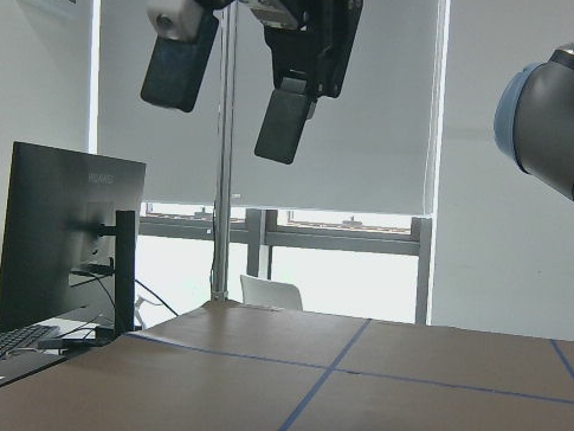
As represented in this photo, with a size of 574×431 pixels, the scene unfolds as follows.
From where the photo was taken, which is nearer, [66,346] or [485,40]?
[66,346]

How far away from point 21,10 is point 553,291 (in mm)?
2569

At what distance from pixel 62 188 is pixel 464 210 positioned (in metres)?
1.83

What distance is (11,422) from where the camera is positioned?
66.6 centimetres

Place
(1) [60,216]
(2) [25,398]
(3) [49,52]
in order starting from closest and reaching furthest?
(2) [25,398], (1) [60,216], (3) [49,52]

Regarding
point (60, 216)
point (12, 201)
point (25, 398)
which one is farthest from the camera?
point (60, 216)

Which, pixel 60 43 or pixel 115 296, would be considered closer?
pixel 115 296

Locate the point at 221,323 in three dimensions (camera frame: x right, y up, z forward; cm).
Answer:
(-13.7, -22.9, 116.7)

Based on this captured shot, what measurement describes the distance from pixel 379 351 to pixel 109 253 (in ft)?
2.08

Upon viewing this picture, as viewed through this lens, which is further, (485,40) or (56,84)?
(56,84)

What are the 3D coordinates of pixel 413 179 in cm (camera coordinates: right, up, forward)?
(58.9, 16.8, 252.9)

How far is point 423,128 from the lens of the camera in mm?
2502

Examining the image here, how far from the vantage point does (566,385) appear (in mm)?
873

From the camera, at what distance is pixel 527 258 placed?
7.626 feet

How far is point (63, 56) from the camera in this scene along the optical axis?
266.7 centimetres

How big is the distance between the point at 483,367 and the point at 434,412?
0.813ft

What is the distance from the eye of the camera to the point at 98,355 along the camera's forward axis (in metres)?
0.92

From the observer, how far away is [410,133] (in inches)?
99.27

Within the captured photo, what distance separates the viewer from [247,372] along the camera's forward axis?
874 mm

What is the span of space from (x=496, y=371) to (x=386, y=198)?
168.2cm

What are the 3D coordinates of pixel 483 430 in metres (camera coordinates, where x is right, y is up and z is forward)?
(0.251, -0.275, 0.691)

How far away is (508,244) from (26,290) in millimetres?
1979

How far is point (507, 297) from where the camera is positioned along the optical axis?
7.718ft
